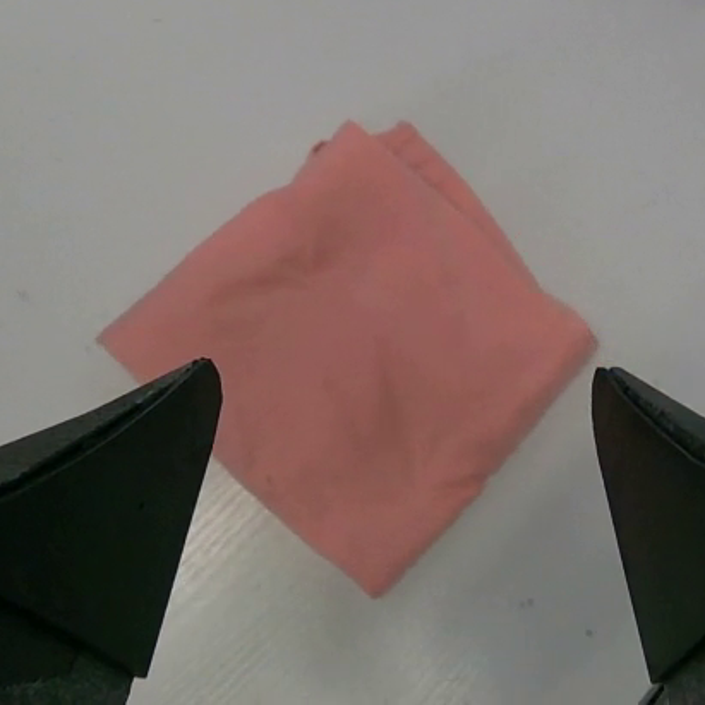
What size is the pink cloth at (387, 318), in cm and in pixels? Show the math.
Real span ≈ 23.4 cm
Edge pixels: (232, 474), (489, 217)
Span in the image = sqrt((489 - 232)^2 + (474 - 217)^2) = 363 px
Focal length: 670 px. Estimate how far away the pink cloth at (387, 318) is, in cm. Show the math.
Depth = focal length * real span / span in the image = 670 * 23.4 / 363 = 43.2 cm
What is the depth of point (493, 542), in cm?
39.9
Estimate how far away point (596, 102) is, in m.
0.515
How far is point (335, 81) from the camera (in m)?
0.494
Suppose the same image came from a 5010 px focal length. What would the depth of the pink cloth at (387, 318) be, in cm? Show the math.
Depth = focal length * real span / span in the image = 5010 * 23.4 / 363 = 323.0 cm
